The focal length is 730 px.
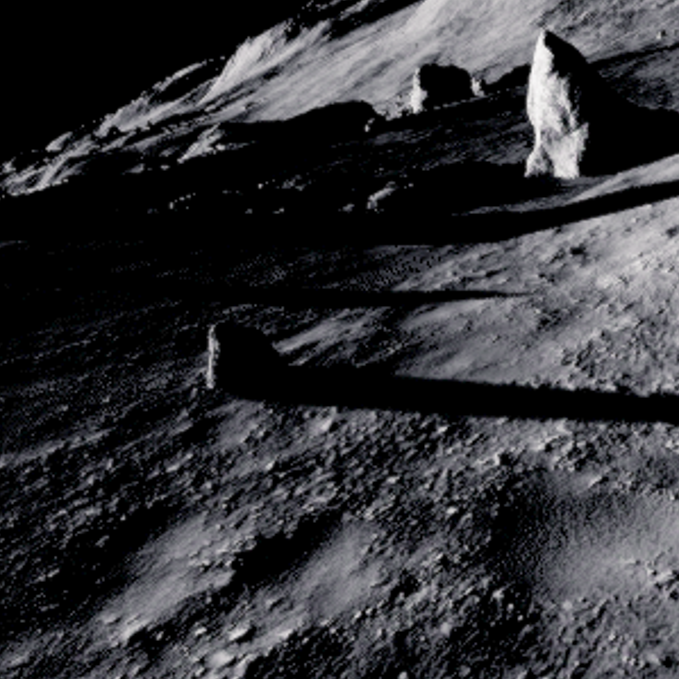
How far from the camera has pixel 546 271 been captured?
776 centimetres

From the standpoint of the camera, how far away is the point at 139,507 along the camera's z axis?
4400mm

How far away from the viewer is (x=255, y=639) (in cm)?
300

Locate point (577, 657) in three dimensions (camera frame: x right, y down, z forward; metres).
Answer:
(0.85, 1.14, 2.53)

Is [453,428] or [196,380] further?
[196,380]

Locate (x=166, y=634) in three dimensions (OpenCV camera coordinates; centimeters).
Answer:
(-77, 133, 315)

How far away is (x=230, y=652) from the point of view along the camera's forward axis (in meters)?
2.95

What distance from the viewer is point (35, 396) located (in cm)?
670

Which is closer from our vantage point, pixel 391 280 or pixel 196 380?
pixel 196 380

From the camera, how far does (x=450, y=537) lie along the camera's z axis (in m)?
3.42

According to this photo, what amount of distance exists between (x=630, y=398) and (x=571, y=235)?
4986 mm

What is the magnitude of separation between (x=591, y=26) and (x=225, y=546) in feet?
277

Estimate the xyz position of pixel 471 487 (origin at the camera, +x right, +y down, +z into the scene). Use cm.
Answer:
(70, 79, 382)

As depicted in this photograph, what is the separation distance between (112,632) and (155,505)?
3.87 ft

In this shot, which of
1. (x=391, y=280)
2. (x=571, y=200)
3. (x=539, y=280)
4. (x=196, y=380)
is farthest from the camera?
(x=571, y=200)

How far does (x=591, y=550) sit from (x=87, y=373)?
5463mm

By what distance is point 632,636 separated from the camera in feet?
8.41

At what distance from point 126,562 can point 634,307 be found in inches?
171

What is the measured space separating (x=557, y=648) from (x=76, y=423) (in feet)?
14.8

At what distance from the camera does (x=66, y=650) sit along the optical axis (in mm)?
3191

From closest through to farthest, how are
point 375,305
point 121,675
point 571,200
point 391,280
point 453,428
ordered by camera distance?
point 121,675, point 453,428, point 375,305, point 391,280, point 571,200

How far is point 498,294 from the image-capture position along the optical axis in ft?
23.8

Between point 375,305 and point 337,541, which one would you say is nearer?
point 337,541
